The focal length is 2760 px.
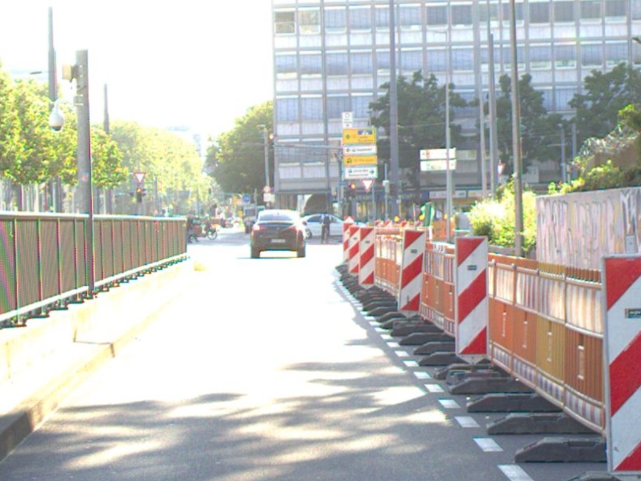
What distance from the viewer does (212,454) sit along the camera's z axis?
1721 centimetres

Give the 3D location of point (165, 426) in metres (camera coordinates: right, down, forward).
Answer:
(-1.09, 1.31, 19.48)

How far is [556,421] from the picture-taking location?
18416 mm

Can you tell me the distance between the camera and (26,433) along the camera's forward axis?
56.5ft

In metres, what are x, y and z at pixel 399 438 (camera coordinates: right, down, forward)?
(0.53, 1.31, 18.42)

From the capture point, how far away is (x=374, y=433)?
18.8 meters

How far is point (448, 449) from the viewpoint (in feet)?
57.2

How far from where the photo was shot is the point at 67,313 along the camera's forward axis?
88.0ft

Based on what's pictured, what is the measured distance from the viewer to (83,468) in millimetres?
16242

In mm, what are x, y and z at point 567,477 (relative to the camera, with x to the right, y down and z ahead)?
(1392, 1327, 15572)

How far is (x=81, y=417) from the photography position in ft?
66.2

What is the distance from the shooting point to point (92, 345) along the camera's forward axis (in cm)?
2754
